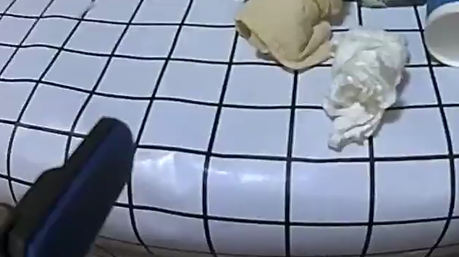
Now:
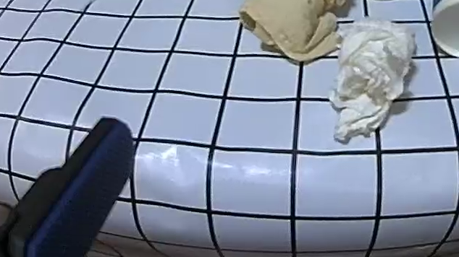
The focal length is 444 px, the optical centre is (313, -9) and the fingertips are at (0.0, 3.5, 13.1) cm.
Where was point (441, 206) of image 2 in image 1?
[433, 213]
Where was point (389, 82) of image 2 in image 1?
[381, 91]
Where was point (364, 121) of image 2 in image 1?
[357, 129]
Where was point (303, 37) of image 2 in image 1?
[298, 45]
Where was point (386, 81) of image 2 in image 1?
[378, 90]
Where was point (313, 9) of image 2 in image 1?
[308, 17]
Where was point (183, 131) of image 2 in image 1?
[180, 137]
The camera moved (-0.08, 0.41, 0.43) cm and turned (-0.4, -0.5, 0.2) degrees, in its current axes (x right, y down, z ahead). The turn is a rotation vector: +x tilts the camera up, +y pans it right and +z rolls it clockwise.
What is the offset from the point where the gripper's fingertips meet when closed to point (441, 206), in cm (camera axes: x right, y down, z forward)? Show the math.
Match in image 1: (433, 213)
Lens distortion: too large to triangulate
Depth by eye ≈ 21.5 cm
Right of the camera ≈ 7.0 cm
Down from the camera ≈ 11.8 cm
Offset = (right, down, depth) - fingertips = (7.0, 11.8, 21.5) - (0.0, 3.5, 13.1) = (7.0, 8.3, 8.4) cm
Between the fingers? no
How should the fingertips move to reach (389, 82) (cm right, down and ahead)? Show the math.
Match in image 1: (381, 91)
Lens distortion: small
Without the rotation = (381, 91) rotated by (0.4, 0.5, -0.2) degrees = (385, 88)
Parallax in y = 88 - 82 = 6 px, too small to triangulate
Depth by eye ≈ 23.7 cm
Right of the camera = (x - centre x) * depth / focal length = (389 - 313) * 23.7 / 444 = 4.1 cm
Down from the camera = (y - centre y) * depth / focal length = (82 - (-9)) * 23.7 / 444 = 4.9 cm
Offset = (right, down, depth) - fingertips = (4.1, 4.9, 23.7) - (0.0, 3.5, 13.1) = (4.1, 1.4, 10.6) cm
Between the fingers? no
